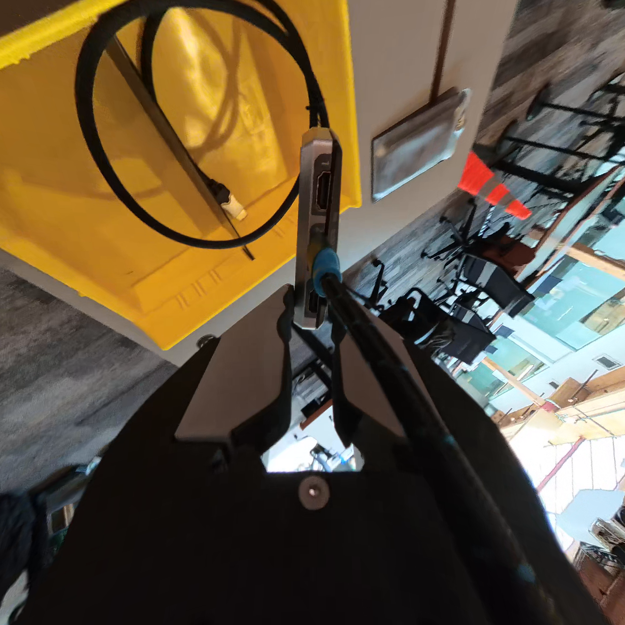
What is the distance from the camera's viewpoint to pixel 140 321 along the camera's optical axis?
0.963ft

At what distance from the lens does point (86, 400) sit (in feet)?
4.321

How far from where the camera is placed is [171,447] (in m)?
0.061

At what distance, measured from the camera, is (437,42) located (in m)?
0.363

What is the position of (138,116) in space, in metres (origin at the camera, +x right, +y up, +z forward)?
(-0.151, 0.171, 0.228)

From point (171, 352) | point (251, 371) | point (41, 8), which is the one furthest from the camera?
point (171, 352)

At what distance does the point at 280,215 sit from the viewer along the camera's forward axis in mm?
268

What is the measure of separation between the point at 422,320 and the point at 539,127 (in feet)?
7.883

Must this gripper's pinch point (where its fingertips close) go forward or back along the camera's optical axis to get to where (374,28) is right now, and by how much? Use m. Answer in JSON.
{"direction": "forward", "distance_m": 0.147}

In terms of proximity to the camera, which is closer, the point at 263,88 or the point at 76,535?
the point at 76,535

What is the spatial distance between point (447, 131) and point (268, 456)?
4180mm

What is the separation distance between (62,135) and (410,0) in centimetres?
39.5

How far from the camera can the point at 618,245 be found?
4.350 metres

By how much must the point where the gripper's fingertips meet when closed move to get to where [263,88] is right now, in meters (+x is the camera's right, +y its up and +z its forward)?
(-0.051, 0.219, 0.119)

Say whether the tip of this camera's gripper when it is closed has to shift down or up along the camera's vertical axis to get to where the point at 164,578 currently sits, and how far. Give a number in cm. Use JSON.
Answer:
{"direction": "down", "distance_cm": 5.4}

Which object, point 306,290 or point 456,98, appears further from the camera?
point 456,98

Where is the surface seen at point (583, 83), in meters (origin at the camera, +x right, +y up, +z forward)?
(2.540, 2.152, 2.460)

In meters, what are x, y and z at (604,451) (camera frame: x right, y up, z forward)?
(5.106, -2.441, 4.588)

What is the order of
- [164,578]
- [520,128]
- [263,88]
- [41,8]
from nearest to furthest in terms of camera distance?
[164,578] < [41,8] < [263,88] < [520,128]

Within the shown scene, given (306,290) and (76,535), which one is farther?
(306,290)

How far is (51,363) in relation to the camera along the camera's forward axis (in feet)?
3.580

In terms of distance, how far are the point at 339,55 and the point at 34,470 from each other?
219.4 cm

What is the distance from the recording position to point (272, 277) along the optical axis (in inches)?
18.03

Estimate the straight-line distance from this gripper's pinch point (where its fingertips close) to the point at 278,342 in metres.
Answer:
0.065

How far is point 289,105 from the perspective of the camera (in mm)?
288

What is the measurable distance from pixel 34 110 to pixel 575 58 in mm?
3533

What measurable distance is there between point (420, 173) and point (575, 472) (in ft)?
22.213
